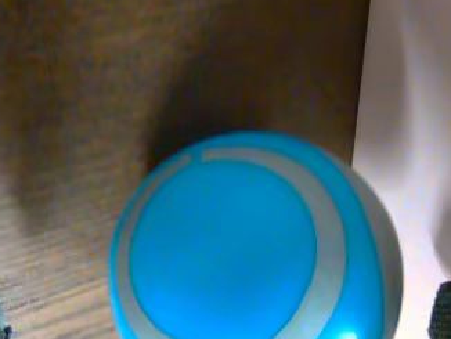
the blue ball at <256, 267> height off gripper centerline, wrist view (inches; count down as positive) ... -1
